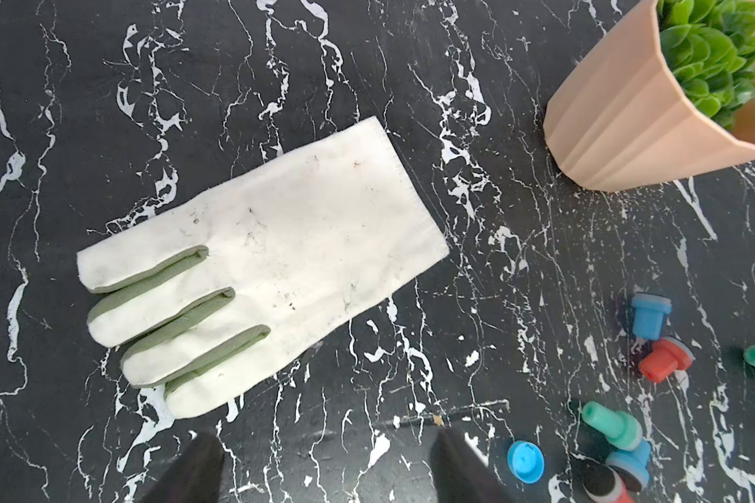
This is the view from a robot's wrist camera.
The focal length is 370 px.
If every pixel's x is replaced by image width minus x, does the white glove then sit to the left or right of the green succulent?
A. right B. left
A. right
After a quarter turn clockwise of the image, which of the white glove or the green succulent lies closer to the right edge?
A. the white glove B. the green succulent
B. the green succulent
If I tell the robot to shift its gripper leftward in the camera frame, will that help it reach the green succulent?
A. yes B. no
B. no
